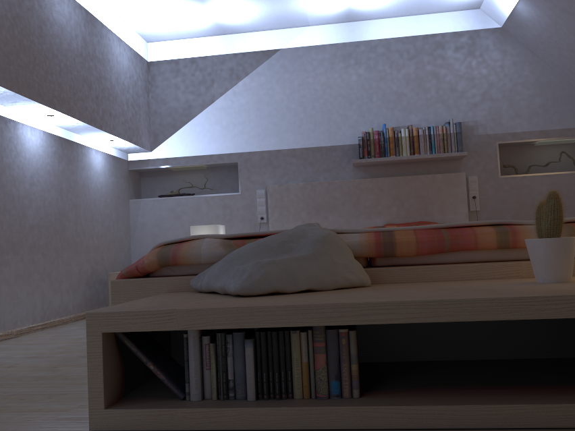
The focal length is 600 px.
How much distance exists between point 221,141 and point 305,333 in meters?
3.93

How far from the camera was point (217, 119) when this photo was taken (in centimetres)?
532

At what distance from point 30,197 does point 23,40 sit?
3.19 ft

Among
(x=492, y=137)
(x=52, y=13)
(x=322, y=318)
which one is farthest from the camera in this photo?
(x=492, y=137)

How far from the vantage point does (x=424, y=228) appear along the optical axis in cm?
229

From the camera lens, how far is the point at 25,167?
372cm

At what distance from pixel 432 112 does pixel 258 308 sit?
13.1ft

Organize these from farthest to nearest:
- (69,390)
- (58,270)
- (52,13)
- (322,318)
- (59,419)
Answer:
(58,270), (52,13), (69,390), (59,419), (322,318)

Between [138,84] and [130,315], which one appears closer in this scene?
[130,315]

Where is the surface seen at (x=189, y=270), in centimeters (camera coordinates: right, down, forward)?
(-38, 21, 231)

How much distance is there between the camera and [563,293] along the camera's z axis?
4.71 feet

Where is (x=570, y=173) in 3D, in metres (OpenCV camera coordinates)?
(2.31, -0.34, 4.92)

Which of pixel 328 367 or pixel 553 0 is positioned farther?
pixel 553 0

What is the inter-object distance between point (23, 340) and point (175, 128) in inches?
100

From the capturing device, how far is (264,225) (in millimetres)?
5222

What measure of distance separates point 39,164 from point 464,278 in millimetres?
2940

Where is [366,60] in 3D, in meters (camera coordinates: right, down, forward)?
(0.68, -1.34, 5.18)

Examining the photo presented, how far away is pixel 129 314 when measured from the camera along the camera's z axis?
1533 mm

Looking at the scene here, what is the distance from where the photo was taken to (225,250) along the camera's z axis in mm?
2250

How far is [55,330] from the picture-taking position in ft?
12.2

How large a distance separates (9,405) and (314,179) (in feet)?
11.9

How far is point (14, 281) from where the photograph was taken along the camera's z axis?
354cm

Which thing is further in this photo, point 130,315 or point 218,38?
point 218,38
